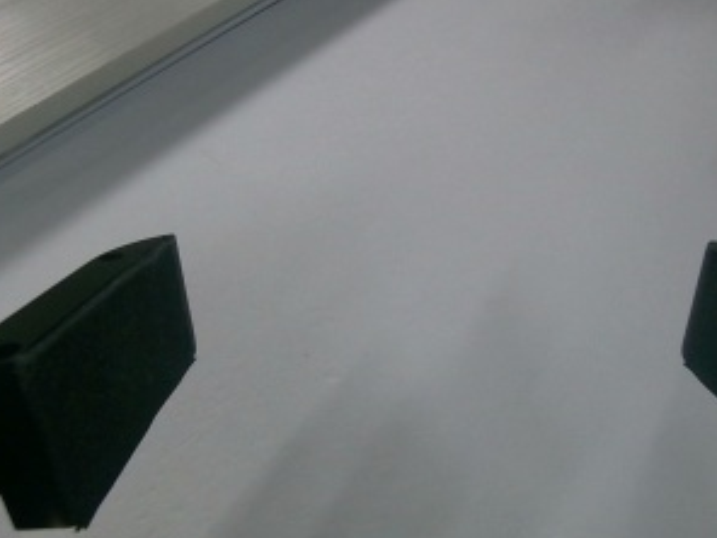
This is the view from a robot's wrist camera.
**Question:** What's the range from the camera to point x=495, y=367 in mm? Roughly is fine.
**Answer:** 147 mm.

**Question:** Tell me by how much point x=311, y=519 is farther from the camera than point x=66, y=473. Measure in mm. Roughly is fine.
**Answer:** 59 mm.

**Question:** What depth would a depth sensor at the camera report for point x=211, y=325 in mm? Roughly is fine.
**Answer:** 158 mm.

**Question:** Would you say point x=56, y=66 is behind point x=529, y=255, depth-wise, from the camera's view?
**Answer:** Yes.

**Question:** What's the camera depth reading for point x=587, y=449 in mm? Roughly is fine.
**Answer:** 133 mm.

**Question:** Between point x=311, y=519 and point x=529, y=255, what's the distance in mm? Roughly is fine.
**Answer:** 102 mm.

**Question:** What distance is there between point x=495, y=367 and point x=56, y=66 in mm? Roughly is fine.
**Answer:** 193 mm.

